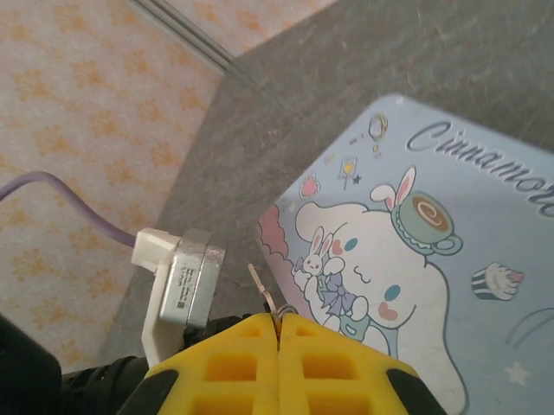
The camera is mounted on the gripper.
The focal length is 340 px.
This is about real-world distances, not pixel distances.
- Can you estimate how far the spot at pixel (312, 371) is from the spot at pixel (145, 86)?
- about 29.0 in
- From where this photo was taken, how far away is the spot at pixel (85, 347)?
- about 25.5 in
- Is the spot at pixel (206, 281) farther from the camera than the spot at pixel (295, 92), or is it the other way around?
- the spot at pixel (295, 92)
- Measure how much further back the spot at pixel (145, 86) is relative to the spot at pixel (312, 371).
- about 24.4 in
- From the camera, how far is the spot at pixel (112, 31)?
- about 25.5 in
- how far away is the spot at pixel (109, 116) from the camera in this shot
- about 25.7 in
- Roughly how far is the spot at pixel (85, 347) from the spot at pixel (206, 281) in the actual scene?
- about 25.2 in
